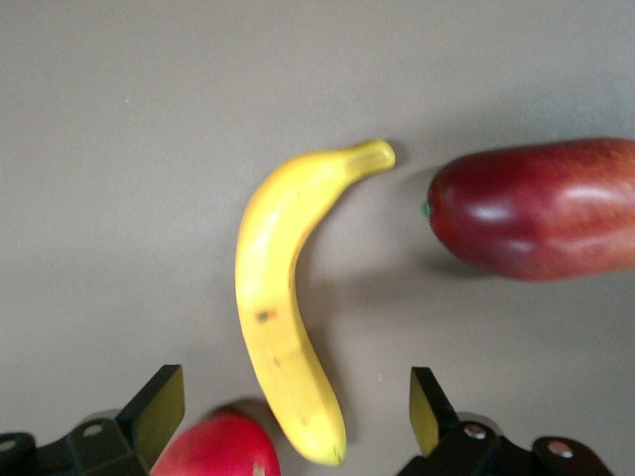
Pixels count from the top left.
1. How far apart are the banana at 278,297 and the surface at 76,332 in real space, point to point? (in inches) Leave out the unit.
6.8
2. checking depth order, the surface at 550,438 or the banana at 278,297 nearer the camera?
surface at 550,438
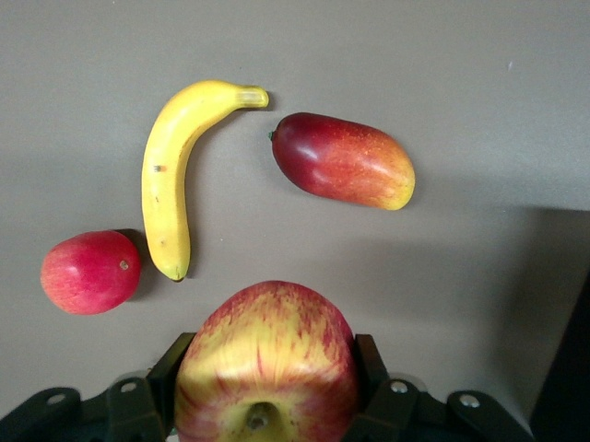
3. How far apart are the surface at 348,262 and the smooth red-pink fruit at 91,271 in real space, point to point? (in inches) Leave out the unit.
8.8
